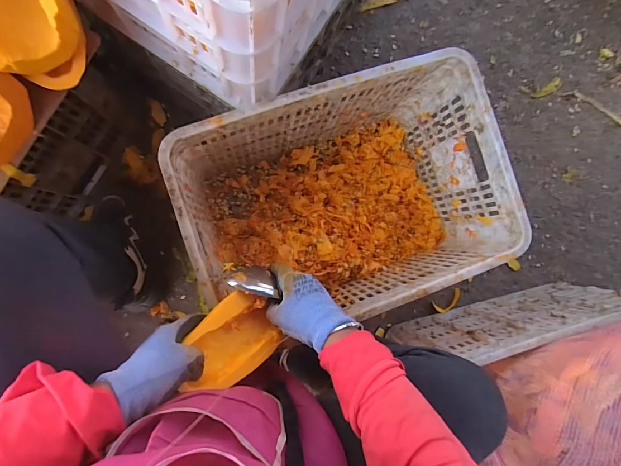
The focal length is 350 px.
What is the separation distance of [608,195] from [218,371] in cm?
103.6

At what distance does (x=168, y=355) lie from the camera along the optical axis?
378 millimetres

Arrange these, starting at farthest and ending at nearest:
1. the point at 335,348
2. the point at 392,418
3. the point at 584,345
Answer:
the point at 584,345 > the point at 335,348 > the point at 392,418

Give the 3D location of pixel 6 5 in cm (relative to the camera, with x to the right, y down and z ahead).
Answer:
(-36.6, -27.4, 42.0)

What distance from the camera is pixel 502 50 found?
0.892 meters

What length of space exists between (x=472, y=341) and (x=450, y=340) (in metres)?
0.044

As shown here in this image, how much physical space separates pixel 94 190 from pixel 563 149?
44.20 inches

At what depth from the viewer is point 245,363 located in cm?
46.5

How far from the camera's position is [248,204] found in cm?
79.2

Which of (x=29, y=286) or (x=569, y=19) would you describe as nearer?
(x=29, y=286)

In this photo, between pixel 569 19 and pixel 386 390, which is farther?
pixel 569 19

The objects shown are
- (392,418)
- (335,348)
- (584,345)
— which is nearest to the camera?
(392,418)

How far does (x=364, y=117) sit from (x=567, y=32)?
0.625 m

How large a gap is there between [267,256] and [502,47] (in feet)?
2.589

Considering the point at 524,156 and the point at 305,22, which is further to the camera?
the point at 524,156

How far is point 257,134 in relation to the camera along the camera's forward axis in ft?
2.040

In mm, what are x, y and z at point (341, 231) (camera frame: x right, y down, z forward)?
(63, -3, 726)

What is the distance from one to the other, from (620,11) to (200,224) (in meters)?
1.180

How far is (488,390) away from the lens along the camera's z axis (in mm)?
463

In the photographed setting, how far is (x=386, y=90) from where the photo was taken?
631mm

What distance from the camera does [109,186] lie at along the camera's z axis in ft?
2.520

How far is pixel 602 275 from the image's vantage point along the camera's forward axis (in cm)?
90.9

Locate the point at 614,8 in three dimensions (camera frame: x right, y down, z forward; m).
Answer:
(0.781, -0.579, 0.920)
